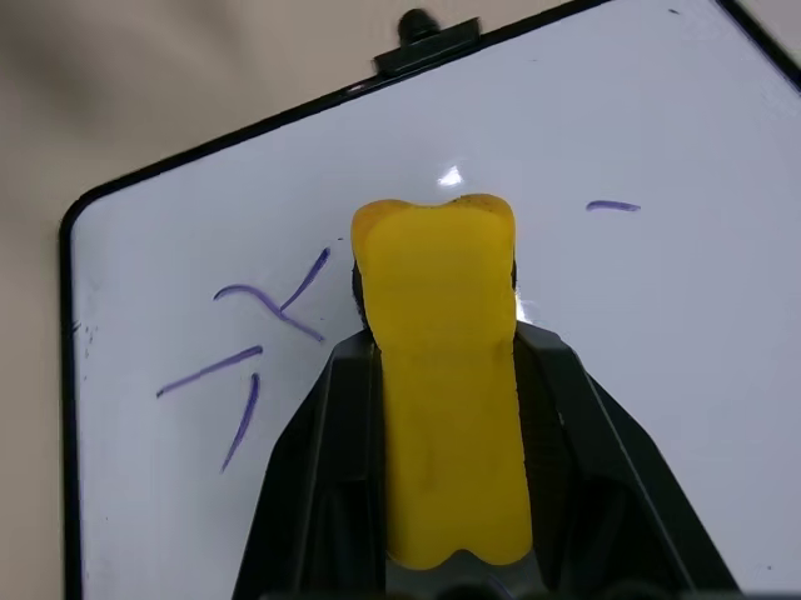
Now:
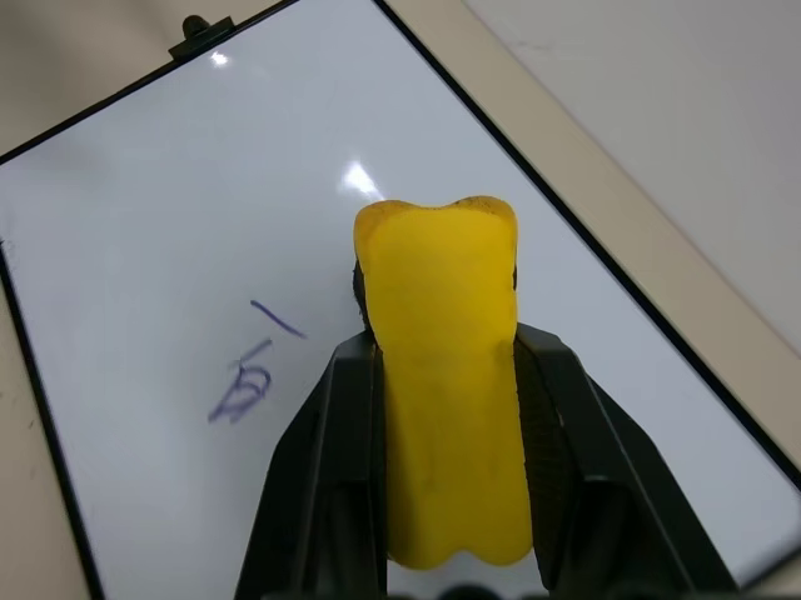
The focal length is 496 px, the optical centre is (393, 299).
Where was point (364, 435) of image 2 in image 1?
on the gripper
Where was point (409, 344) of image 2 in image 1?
moved
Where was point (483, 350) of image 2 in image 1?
moved
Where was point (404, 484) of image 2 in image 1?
moved
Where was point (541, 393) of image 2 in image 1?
on the gripper
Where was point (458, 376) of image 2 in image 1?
moved
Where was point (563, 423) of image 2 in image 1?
on the gripper
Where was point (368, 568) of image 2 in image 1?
on the gripper
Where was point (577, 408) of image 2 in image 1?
on the gripper
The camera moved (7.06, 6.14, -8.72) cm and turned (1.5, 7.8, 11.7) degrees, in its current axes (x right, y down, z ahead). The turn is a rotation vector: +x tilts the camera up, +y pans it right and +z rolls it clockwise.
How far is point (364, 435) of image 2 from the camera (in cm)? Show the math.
Same point in image 1: it moves with the camera, so can't triangulate
Depth ≈ 6.7 cm
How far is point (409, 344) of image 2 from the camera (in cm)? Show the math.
Same point in image 1: it moved, so can't triangulate
Depth ≈ 8.7 cm
